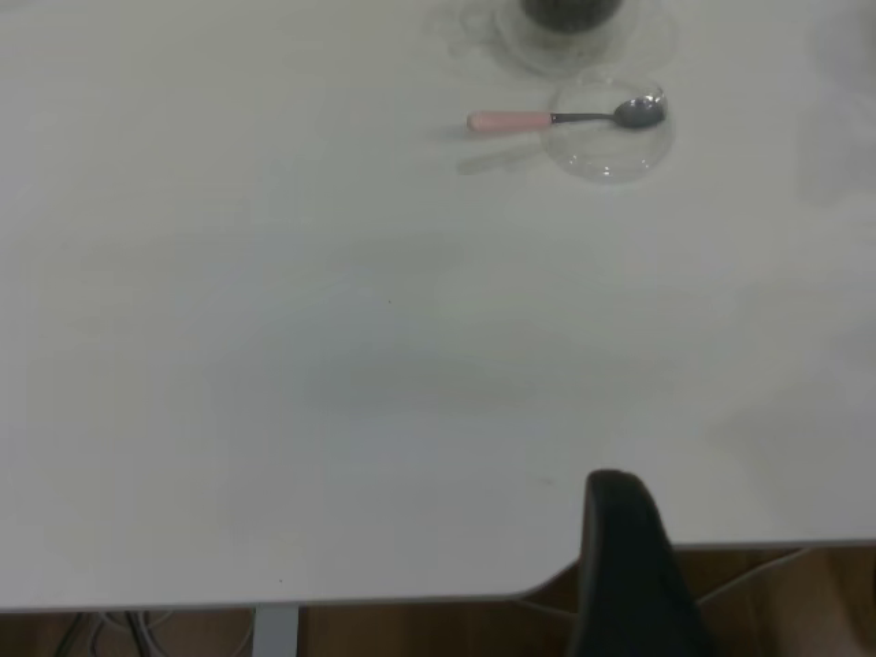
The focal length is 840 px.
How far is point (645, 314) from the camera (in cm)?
50.5
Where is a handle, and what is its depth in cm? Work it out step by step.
Pixel: (482, 122)
Endpoints: (467, 121), (552, 121)
Size in the image = 552 - 467 = 85 px
Physical size ≈ 5.7 cm
Depth = focal length · physical size / size in the image = 840 · 5.7 / 85 = 56.3 cm
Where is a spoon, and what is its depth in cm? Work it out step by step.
Pixel: (639, 112)
Endpoints: (470, 129), (665, 110)
Size in the image = √((665 - 470)² + (129 - 110)²) = 196 px
Physical size ≈ 13.2 cm
Depth = focal length · physical size / size in the image = 840 · 13.2 / 196 = 56.6 cm
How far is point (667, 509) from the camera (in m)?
0.453
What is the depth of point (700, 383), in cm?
48.4
